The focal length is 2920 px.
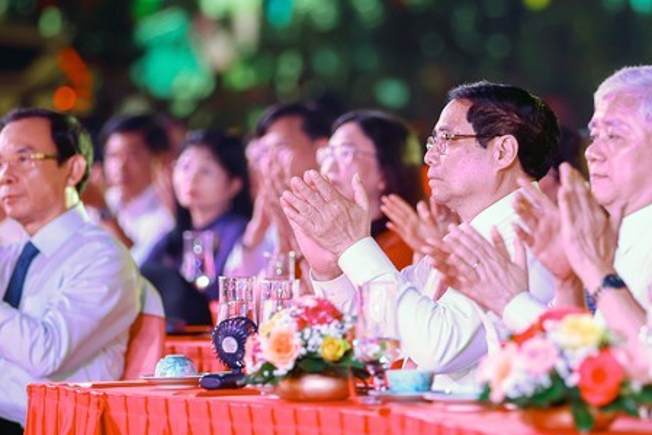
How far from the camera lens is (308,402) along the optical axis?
585 cm

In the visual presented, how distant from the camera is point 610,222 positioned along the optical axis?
5637mm

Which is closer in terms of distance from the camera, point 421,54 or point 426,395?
point 426,395

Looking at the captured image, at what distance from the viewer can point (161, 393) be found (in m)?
6.42

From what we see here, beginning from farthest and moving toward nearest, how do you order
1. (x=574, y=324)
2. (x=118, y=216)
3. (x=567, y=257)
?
(x=118, y=216) > (x=567, y=257) > (x=574, y=324)

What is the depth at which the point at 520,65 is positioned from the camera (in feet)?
70.6

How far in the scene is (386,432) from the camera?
5329 mm

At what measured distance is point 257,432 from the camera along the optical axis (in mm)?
5834

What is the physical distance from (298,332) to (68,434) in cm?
108

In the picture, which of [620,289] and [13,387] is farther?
[13,387]

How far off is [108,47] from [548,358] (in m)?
18.4

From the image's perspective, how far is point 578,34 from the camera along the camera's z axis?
21377 mm

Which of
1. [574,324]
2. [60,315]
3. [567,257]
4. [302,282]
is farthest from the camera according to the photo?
[302,282]

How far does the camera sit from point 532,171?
22.9ft

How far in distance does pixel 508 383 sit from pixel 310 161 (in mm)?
7621

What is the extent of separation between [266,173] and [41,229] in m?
2.98

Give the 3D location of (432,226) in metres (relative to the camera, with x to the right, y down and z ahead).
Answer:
(0.22, 0.02, 6.10)

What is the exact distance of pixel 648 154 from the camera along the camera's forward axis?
22.2 ft

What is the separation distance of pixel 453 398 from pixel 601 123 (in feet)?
4.41

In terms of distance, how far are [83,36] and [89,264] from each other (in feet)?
47.7

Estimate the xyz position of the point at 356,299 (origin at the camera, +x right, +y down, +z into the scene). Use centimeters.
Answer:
(6, 16, 584)

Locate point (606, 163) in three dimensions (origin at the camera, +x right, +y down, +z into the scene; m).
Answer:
(0.65, -0.13, 6.81)

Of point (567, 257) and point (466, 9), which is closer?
point (567, 257)
